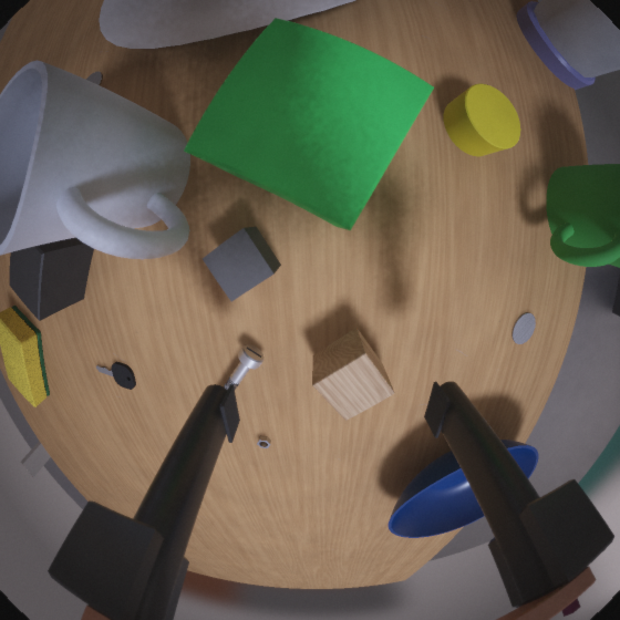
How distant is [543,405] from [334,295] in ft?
0.83

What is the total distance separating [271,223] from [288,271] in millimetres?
29

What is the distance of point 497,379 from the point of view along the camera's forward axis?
0.546ft

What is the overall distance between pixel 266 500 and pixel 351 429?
14.6cm

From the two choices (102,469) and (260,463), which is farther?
(102,469)

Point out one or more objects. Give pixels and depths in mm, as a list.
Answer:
- mug (92, 163): 55 mm
- block (241, 262): 117 mm
- cube (350, 375): 128 mm
- bolt (248, 361): 146 mm
- coin (523, 328): 149 mm
- cylinder (482, 121): 86 mm

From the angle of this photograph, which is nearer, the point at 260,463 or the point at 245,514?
the point at 260,463

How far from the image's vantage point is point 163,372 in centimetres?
17.0

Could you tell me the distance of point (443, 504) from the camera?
209 millimetres

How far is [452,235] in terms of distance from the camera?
0.436ft

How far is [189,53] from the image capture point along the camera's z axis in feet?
0.31

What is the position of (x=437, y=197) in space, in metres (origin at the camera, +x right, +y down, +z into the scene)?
(0.073, -0.064, 0.126)

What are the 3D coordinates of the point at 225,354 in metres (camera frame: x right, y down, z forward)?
(-0.056, 0.029, 0.163)

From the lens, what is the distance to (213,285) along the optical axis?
0.15 metres

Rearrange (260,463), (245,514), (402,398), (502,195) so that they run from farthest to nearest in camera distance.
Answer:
1. (245,514)
2. (260,463)
3. (402,398)
4. (502,195)

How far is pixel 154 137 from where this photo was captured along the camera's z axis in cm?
8.4

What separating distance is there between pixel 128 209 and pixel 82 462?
16.64 inches

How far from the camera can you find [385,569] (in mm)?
348
